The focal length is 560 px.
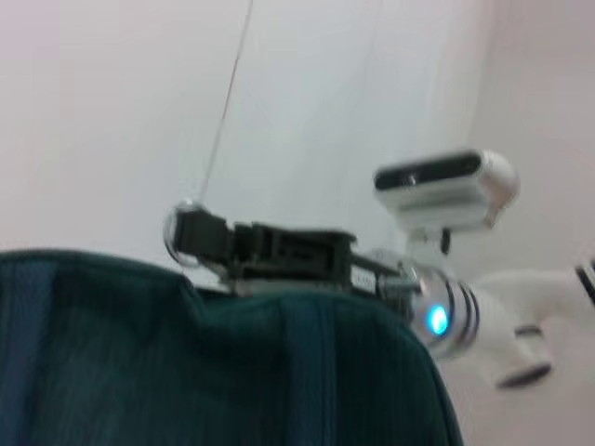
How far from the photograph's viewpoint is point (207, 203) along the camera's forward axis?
0.70m

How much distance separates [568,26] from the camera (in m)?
1.49

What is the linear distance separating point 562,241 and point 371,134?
2.242 feet

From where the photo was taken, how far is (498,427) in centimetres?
142.4

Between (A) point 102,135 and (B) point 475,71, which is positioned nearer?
(A) point 102,135

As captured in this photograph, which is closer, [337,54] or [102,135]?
[102,135]

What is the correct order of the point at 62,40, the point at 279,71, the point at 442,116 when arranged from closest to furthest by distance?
the point at 62,40 → the point at 279,71 → the point at 442,116

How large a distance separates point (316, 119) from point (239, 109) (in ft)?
0.63

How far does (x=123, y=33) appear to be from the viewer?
0.56 m

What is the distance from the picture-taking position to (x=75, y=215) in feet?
1.79

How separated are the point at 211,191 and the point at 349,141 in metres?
0.36

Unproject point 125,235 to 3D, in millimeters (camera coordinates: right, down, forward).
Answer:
(-176, 10, 602)

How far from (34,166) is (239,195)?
11.55 inches

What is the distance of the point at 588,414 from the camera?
4.457 ft

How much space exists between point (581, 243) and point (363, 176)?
0.69 m

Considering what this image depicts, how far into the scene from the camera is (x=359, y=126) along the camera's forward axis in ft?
3.29

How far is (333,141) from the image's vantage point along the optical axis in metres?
0.94

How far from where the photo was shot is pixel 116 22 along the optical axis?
21.53 inches

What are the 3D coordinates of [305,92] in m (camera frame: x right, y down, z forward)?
(0.021, -0.197, 0.837)

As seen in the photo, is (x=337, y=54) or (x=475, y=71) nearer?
(x=337, y=54)

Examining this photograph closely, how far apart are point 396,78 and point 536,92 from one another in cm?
59.6

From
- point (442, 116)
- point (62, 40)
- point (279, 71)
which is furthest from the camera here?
point (442, 116)

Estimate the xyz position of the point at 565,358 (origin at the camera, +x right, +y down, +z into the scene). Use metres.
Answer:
(0.667, 0.323, 1.392)
